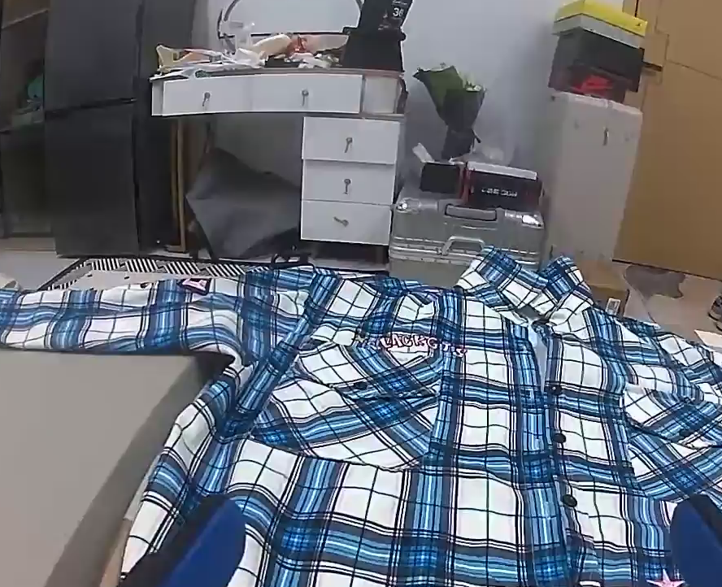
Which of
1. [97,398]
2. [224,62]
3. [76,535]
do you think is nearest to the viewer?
[76,535]

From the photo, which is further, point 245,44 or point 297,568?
point 245,44

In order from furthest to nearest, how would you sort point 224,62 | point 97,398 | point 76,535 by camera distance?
point 224,62 → point 97,398 → point 76,535

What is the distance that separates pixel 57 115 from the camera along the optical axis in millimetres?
1684

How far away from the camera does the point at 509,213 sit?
1.43m

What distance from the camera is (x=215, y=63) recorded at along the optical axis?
162.6 centimetres

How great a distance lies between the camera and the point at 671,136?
1843mm

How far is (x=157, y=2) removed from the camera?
1.59 meters

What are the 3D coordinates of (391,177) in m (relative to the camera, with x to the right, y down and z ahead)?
(0.092, -0.387, 1.662)

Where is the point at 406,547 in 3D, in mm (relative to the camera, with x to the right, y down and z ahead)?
(22, 147, 267)

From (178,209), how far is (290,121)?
555 millimetres

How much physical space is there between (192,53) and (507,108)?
4.140 feet

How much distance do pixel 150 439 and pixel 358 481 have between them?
0.14m

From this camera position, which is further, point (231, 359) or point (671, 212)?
point (671, 212)

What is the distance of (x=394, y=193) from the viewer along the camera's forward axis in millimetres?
1702

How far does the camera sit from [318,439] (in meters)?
0.36

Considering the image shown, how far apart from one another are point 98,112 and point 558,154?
1.67 m

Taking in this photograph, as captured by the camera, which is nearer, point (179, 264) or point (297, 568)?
point (297, 568)

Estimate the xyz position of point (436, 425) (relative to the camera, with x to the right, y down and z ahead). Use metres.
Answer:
(0.056, 0.100, 0.373)

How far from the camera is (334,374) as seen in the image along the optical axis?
16.90 inches

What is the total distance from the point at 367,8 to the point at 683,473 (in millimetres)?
1640

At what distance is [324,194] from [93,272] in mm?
955

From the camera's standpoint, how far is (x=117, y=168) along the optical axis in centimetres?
175.5
